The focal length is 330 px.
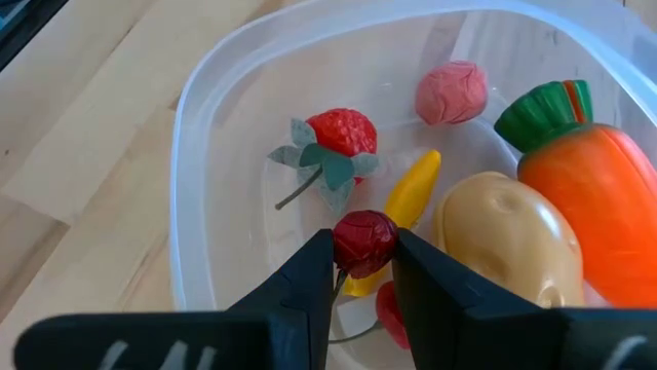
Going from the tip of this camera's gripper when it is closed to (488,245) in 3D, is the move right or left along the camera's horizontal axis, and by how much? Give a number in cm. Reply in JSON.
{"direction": "right", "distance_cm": 3.5}

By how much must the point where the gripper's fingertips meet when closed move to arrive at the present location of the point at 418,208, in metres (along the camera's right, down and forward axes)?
(0.021, -0.011, 0.016)

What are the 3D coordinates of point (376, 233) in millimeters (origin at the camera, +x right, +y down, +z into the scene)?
(12, 13, 95)

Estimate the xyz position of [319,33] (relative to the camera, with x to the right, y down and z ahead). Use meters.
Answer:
(-0.008, -0.083, 0.179)

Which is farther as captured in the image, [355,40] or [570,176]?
[355,40]

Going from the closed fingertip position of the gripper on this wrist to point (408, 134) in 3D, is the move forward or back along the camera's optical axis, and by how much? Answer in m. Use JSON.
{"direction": "forward", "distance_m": 0.047}

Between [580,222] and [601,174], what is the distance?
16mm

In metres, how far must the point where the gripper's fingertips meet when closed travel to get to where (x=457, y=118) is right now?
0.07

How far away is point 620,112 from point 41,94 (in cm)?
29.0

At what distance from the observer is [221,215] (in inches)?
5.86

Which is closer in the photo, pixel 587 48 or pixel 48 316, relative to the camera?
pixel 48 316

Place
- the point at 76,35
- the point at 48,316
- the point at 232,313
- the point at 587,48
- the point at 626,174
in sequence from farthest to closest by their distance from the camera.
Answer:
the point at 76,35, the point at 587,48, the point at 48,316, the point at 626,174, the point at 232,313

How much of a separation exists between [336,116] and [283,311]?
3.62 inches

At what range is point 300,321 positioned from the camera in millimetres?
54

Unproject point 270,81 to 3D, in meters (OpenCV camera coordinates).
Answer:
(-0.033, -0.054, 0.171)

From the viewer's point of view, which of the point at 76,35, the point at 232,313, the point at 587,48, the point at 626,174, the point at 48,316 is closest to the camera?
the point at 232,313

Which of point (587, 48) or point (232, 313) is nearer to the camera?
point (232, 313)

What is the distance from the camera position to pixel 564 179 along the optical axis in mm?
105

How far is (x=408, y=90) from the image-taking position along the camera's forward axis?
0.16 metres

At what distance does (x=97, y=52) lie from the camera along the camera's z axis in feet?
0.60

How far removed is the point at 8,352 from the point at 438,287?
0.564 ft

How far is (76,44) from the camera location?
0.611ft

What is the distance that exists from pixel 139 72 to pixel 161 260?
0.341ft

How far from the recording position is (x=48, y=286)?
142mm

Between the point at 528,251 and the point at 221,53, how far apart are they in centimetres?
16.7

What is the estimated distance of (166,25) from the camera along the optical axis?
0.19m

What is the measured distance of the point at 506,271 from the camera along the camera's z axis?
0.10 m
